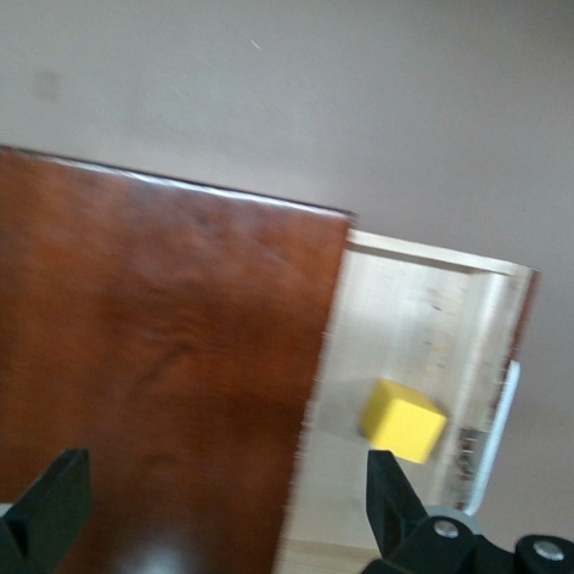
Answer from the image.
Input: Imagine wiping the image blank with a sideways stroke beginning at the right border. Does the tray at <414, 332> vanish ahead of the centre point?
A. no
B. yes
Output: B
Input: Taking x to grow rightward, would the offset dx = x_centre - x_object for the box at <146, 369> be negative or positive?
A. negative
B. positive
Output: B
